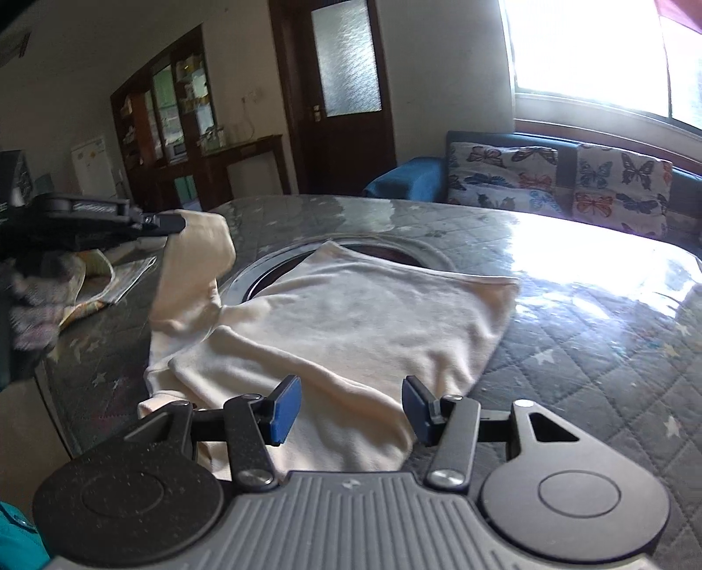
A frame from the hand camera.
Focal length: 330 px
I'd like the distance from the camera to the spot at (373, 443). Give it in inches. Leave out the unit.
7.8
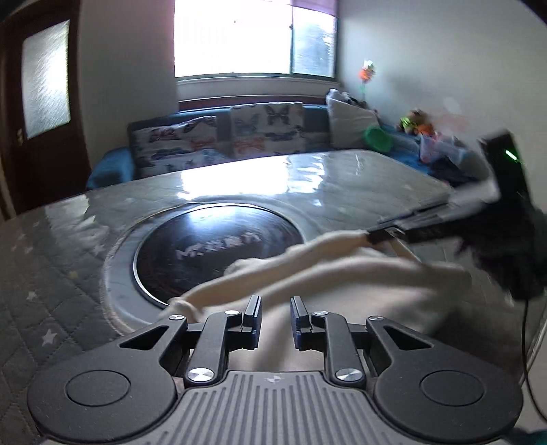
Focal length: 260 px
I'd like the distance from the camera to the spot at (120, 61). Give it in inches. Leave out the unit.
48.2
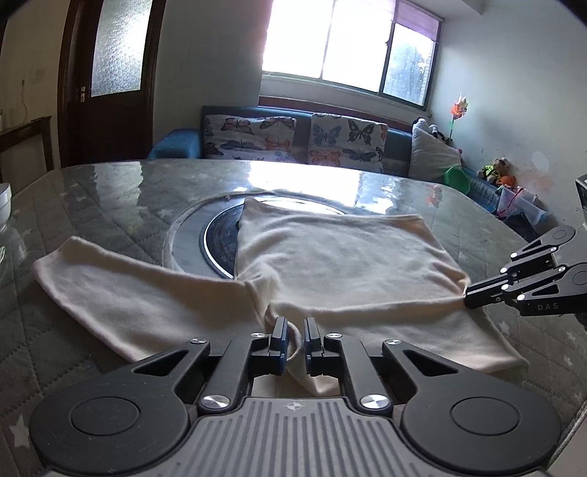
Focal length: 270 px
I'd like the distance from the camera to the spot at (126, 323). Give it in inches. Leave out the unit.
6.8
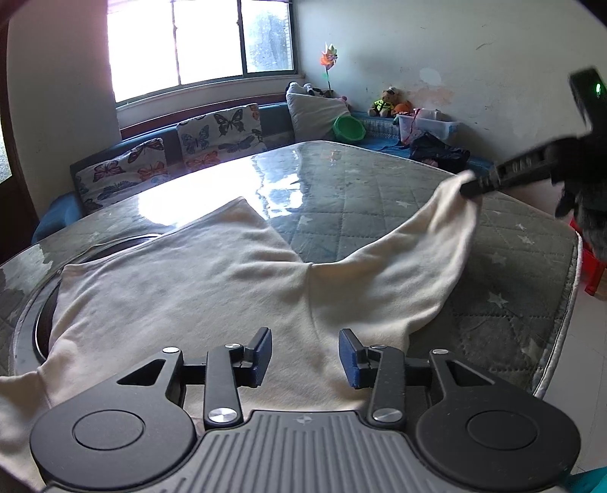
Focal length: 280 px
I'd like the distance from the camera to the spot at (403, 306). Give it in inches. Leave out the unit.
7.9
